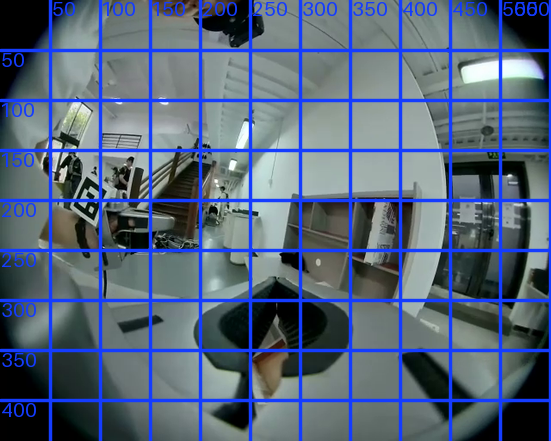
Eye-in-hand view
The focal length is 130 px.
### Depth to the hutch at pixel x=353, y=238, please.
0.566 m

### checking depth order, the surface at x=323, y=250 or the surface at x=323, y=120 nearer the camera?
the surface at x=323, y=250

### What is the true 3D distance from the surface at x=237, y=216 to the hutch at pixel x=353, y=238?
1.623 m

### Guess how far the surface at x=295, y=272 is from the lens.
0.946 m

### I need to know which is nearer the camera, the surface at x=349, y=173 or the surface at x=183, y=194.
the surface at x=349, y=173

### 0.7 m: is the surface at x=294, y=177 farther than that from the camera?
yes

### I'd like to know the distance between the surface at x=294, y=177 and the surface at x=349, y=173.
0.720 m

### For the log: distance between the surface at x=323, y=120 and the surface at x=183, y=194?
4.109 m

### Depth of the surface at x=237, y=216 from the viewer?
1.868 m

